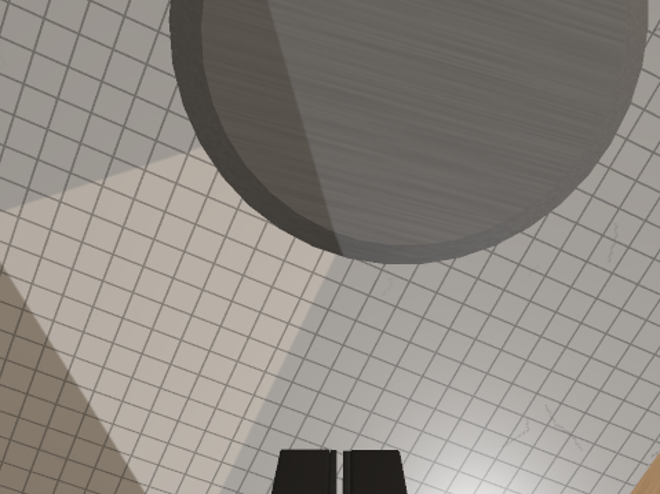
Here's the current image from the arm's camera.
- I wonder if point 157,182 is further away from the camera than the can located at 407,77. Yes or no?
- yes
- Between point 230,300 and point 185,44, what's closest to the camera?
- point 185,44
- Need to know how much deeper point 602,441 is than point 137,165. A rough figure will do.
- 3 cm
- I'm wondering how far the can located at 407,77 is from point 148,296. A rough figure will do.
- 17 cm
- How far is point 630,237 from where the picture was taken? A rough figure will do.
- 23 cm
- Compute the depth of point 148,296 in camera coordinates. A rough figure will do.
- 24 cm
